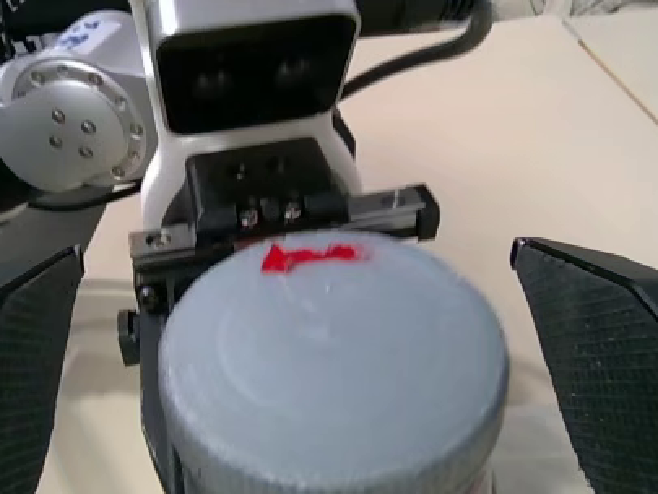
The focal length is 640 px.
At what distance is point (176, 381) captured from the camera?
0.077 m

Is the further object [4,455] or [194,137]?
[194,137]

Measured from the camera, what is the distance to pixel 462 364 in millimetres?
79

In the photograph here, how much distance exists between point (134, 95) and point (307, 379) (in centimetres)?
17.4

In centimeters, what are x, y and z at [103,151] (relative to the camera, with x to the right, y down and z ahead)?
(-8.4, -3.5, 23.0)

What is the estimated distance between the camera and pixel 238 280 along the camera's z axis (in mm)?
88

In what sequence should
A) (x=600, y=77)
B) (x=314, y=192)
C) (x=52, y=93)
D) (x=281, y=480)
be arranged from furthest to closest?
(x=600, y=77)
(x=52, y=93)
(x=314, y=192)
(x=281, y=480)

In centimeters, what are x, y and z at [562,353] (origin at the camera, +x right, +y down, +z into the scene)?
(3.2, 1.5, 9.5)

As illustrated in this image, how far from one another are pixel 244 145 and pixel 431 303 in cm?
8.9

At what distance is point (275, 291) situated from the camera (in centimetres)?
8.6

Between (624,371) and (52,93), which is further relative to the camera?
(52,93)

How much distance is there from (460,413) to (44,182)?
0.214 m

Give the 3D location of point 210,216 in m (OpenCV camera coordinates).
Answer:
(-0.027, -0.007, 0.145)

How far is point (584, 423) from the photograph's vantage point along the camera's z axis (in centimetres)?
9.0

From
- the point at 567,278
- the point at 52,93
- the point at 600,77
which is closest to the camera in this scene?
the point at 567,278

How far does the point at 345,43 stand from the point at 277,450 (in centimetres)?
9.0

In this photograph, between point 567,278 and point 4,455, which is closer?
point 4,455

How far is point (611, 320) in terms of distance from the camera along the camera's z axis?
0.083m

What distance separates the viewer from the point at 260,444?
7.0 cm

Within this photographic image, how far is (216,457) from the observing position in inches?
2.75

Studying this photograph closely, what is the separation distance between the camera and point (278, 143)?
6.33 inches

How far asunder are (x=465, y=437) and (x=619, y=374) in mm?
22
